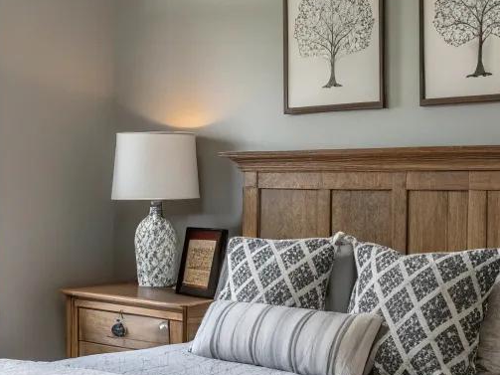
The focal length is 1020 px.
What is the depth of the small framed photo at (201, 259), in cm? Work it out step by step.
Edges: (207, 228), (195, 297)
Physical size ≈ 30.8 cm
Size in the image = √((207 - 195)² + (297 - 228)²) = 70 px
Distance = focal length × physical size / size in the image = 1020 × 30.8 / 70 = 448.8 cm
